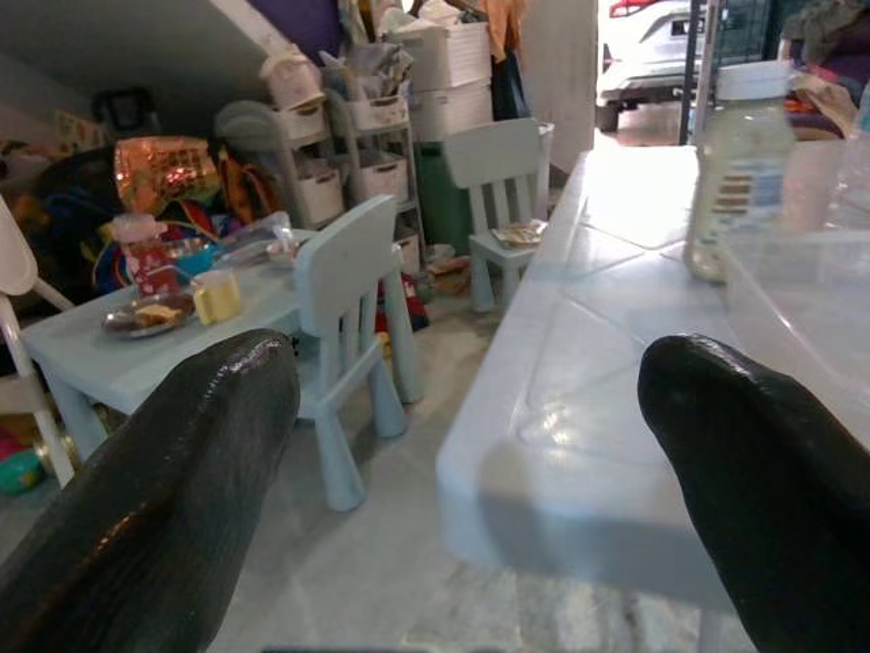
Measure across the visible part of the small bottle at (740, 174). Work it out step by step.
Actual size ≈ 13.6 cm
Endpoints: (720, 281), (761, 63)
Apparent size = √((761 - 720)² + (281 - 63)²) = 222 px
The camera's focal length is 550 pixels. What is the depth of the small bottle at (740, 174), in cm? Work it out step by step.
Depth = focal length × actual size / apparent size = 550 × 13.6 / 222 = 33.7 cm
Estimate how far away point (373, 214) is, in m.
1.085
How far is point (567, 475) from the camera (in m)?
0.238
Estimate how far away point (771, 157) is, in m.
0.348
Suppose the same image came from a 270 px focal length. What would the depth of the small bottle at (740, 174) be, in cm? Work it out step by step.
Depth = focal length × actual size / apparent size = 270 × 13.6 / 222 = 16.5 cm
